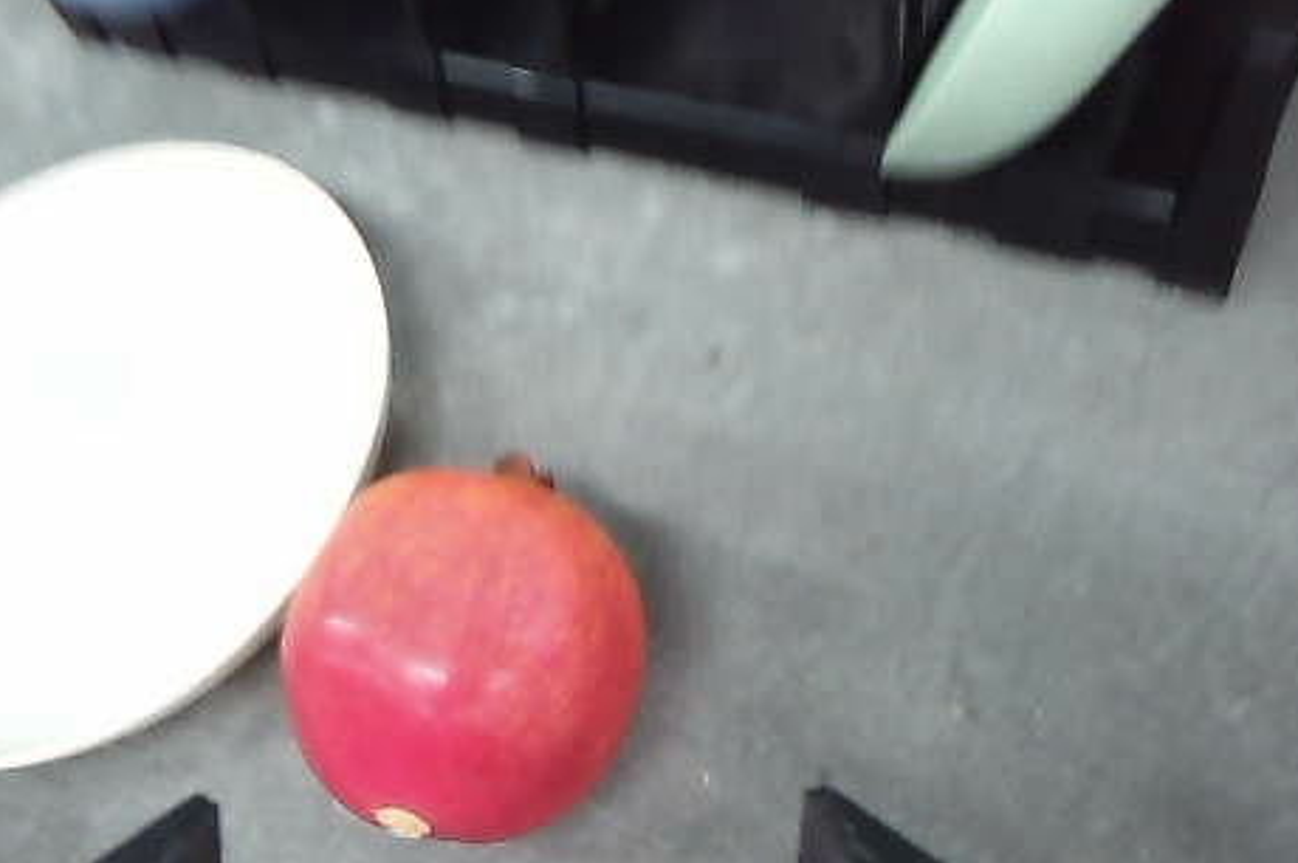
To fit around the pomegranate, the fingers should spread 3 inches.
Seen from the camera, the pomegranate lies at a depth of 9 inches.
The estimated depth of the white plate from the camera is 15 inches.
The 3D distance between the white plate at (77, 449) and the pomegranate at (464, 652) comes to 8 inches.
